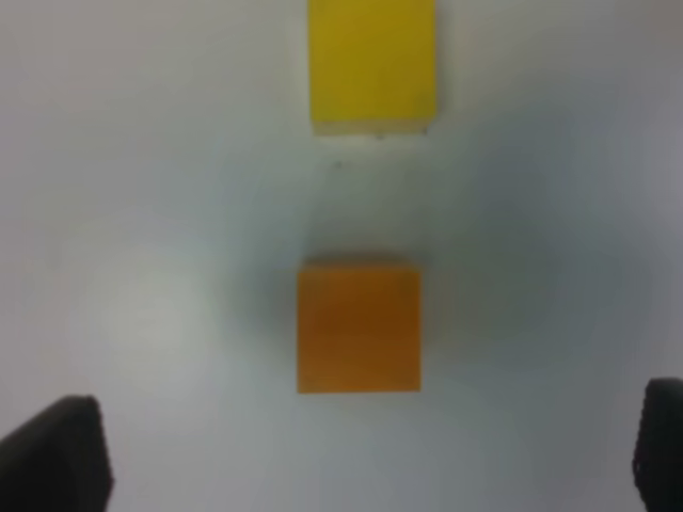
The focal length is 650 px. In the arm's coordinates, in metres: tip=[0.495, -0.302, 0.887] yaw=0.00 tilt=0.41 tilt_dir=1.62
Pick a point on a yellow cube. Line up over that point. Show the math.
Yellow cube: at (370, 47)
Spot straight below the gripper: (348, 358)
Offset right in the image ≈ 0.007 m
Offset up in the image ≈ 0.093 m
Image right, in the arm's axes = (cos(yaw), sin(yaw)) = (cos(0.00), sin(0.00)) = (1.000, 0.000)
Image up, in the arm's axes = (-sin(yaw), cos(yaw)) = (0.000, 1.000)
Move = offset right × image right + offset up × image up = 0.007 × (1.000, 0.000) + 0.093 × (0.000, 1.000) = (0.007, 0.093) m
Target = tip + move = (0.495, -0.302) + (0.007, 0.093) = (0.502, -0.209) m
Distance to move = √(0.007² + 0.093²) = 0.093 m
Lined up before the move (within 0.02 m)? 0.093 ≥ 0.02, so no
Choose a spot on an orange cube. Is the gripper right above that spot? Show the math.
Orange cube: at (359, 309)
Spot straight below the gripper: (348, 358)
Offset right in the image ≈ 0.003 m
Offset up in the image ≈ 0.014 m
Image right, in the arm's axes = (cos(yaw), sin(yaw)) = (cos(0.00), sin(0.00)) = (1.000, 0.000)
Image up, in the arm's axes = (-sin(yaw), cos(yaw)) = (0.000, 1.000)
Move = offset right × image right + offset up × image up = 0.003 × (1.000, 0.000) + 0.014 × (0.000, 1.000) = (0.003, 0.014) m
Target = tip + move = (0.495, -0.302) + (0.003, 0.014) = (0.498, -0.288) m
Distance to move = √(0.003² + 0.014²) = 0.014 m
Lined up (within 0.02 m)? 0.014 < 0.02, so yes
